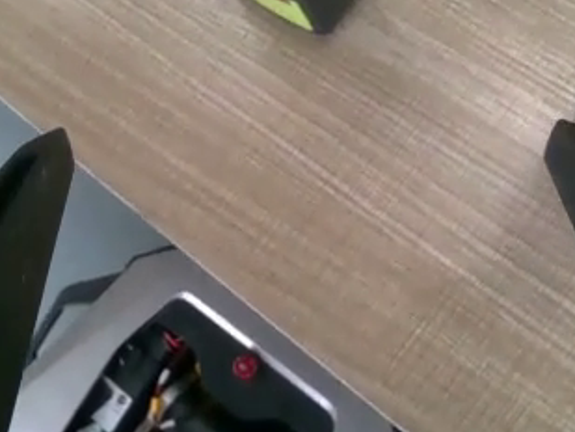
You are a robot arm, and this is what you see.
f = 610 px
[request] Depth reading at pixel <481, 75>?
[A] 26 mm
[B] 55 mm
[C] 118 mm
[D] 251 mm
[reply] [D] 251 mm
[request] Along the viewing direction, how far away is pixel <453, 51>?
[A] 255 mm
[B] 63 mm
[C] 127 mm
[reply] [A] 255 mm
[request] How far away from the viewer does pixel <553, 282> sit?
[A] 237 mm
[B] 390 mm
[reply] [A] 237 mm
